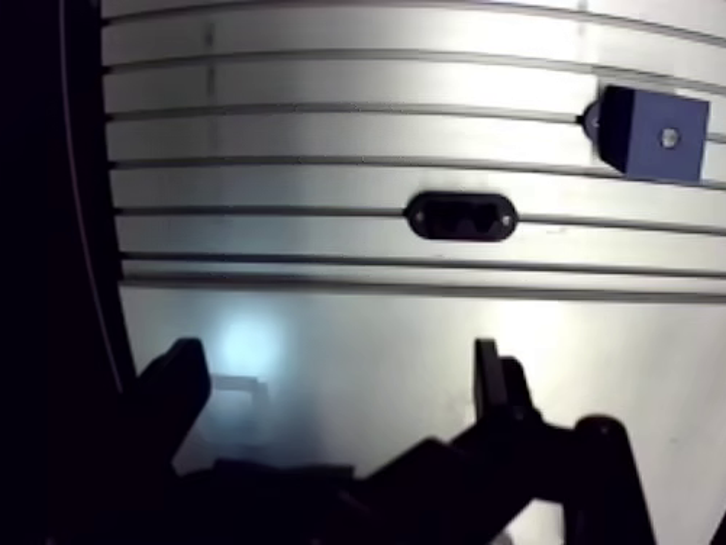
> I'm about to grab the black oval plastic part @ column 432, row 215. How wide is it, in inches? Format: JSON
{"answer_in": 1.8}
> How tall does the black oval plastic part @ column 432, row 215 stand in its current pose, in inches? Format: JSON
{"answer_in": 0.8}
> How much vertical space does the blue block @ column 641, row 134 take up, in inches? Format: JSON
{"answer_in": 2.8}
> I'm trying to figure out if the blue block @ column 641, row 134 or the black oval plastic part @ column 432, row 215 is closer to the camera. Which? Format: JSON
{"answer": "blue block"}
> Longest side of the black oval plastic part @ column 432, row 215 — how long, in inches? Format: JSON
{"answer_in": 4.2}
